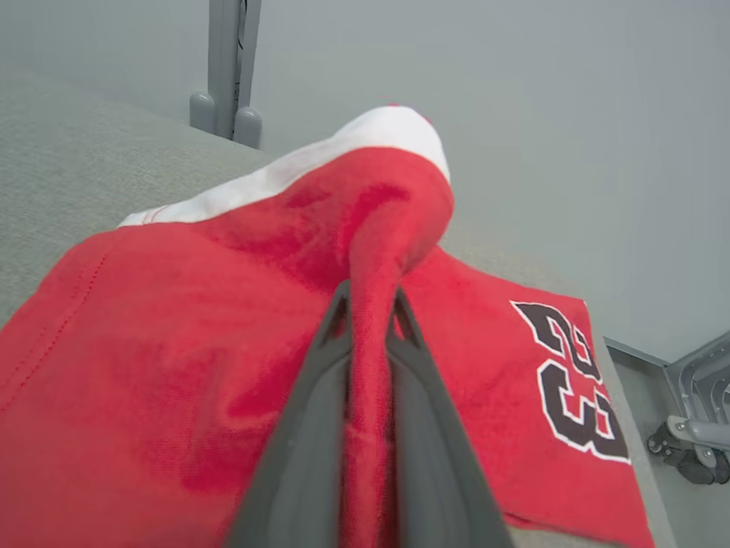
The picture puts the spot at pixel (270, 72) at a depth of 51 cm.
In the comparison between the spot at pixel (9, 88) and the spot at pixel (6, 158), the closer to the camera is the spot at pixel (6, 158).
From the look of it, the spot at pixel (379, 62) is 48 cm from the camera.
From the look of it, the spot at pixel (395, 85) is 50 cm from the camera.
